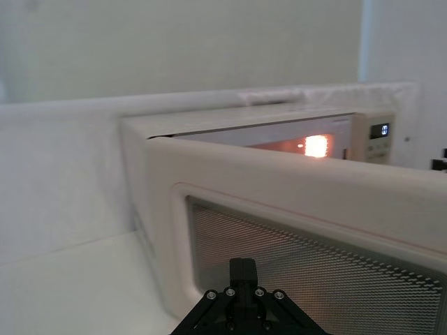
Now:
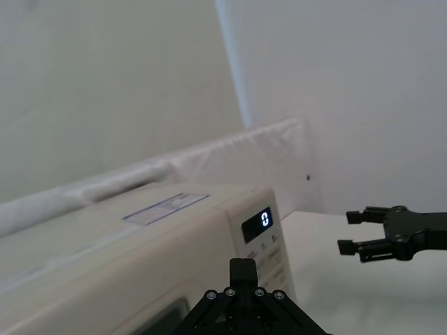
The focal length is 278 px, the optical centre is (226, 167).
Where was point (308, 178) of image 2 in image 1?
[407, 139]
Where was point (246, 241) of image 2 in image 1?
[370, 138]
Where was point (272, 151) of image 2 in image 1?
[381, 106]
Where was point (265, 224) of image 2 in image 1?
[383, 133]
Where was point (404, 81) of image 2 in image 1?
out of view
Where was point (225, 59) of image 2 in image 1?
[360, 14]
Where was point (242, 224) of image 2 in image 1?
[371, 126]
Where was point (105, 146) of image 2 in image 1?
[254, 71]
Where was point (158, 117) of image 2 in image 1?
[294, 57]
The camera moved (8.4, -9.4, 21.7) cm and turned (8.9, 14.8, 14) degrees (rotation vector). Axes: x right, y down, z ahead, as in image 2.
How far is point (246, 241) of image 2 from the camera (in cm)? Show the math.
In image 1: (370, 138)
Lens distortion: small
Corrected for the turn = (370, 138) rotated by (-8.9, -14.8, -14) degrees = (283, 159)
Disparity in y = 159 - 241 = -82 px
Pixels from centre = 159 - 167 = -8 px
Depth = (focal length * move down - pixels from centre * move ahead) / disparity = (278 * (-9.4) - (-8) * 21.7) / (-82) = (-2613.2 - (-173.6)) / (-82) = -2439.6 / (-82) = 29.8 cm
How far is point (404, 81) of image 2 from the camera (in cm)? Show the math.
In image 1: out of view, so can't triangulate
Depth ~ 73.7 cm
